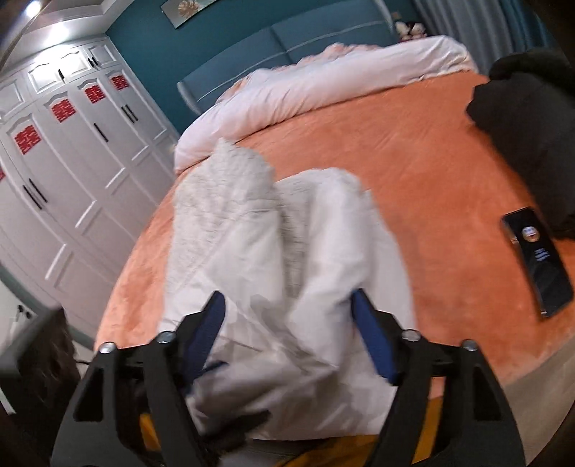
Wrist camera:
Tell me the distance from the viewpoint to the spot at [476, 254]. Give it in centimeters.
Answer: It's roughly 20.4 centimeters from the lens.
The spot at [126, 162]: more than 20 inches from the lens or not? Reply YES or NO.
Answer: YES
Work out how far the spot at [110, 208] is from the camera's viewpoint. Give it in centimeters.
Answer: 121.6 centimeters or so.
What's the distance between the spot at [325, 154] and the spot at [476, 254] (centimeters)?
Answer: Roughly 43.1 centimeters.
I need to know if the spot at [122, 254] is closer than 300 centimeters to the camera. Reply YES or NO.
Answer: YES
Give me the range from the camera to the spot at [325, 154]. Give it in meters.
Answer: Roughly 0.539 meters.
